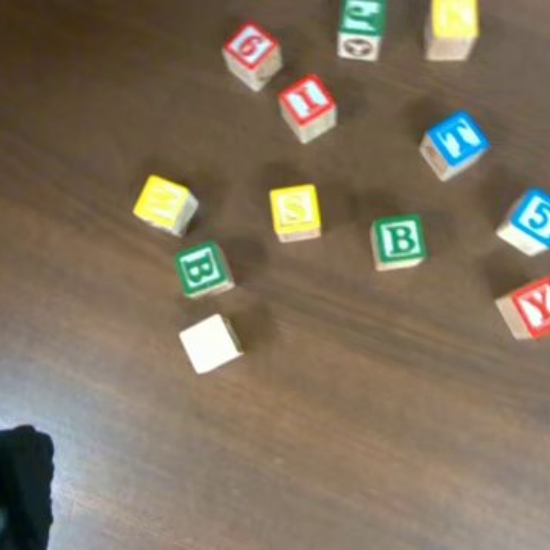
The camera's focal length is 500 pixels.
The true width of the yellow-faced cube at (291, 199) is 0.030 metres.
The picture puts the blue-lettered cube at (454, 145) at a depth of 0.335 metres.
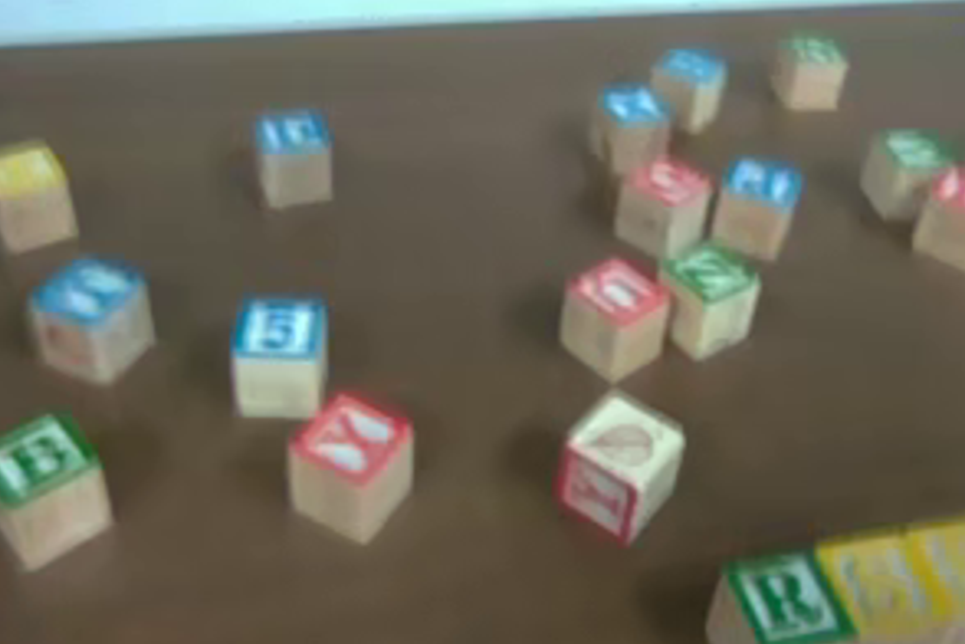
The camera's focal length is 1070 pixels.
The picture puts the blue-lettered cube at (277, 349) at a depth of 0.381 metres.
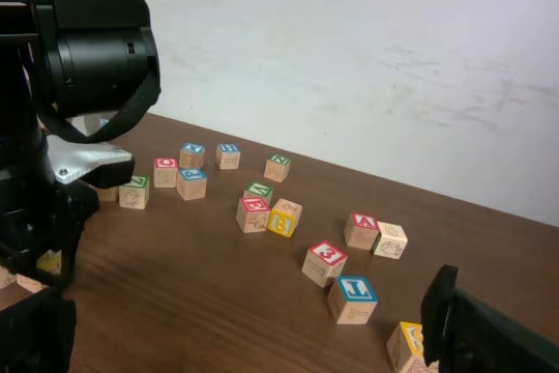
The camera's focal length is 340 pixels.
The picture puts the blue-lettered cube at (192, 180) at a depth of 0.435 metres.
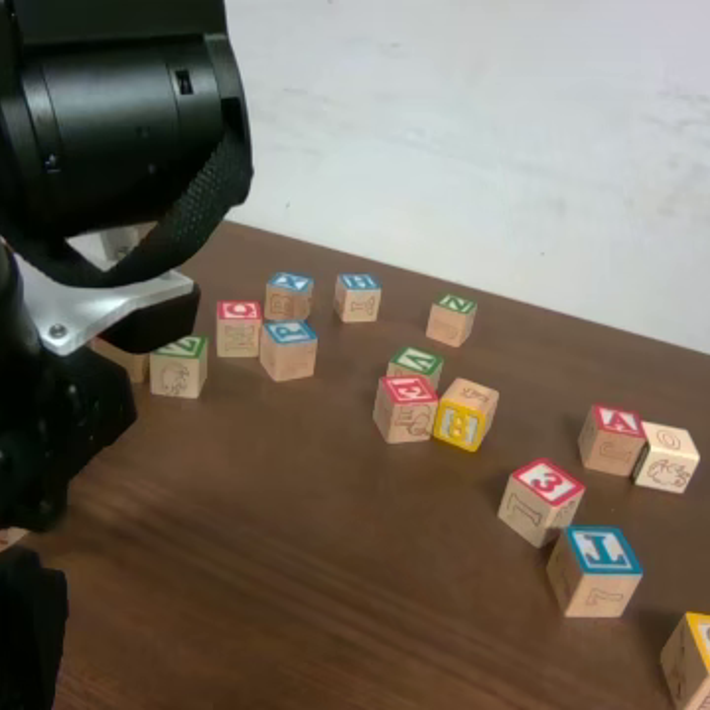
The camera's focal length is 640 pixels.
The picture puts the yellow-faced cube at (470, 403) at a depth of 0.400 metres.
